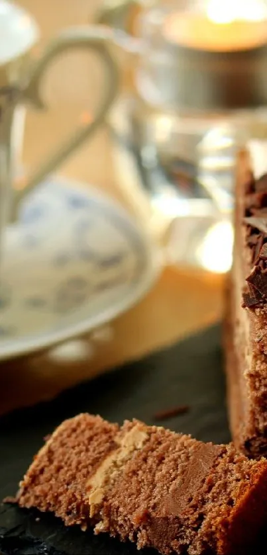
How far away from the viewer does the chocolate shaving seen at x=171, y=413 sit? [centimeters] Approx. 37.7 centimetres
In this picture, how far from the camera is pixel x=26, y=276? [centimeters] Approx. 43.1 centimetres
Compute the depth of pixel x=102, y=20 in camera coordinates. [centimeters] Approx. 48.4 centimetres
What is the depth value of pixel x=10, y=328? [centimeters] Approx. 39.8 centimetres
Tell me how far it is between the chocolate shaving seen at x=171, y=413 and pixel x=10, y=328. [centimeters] Approx. 5.9 centimetres
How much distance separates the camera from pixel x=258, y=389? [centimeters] Approx. 34.2 centimetres
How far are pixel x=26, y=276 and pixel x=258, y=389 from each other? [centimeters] Approx. 11.8 centimetres
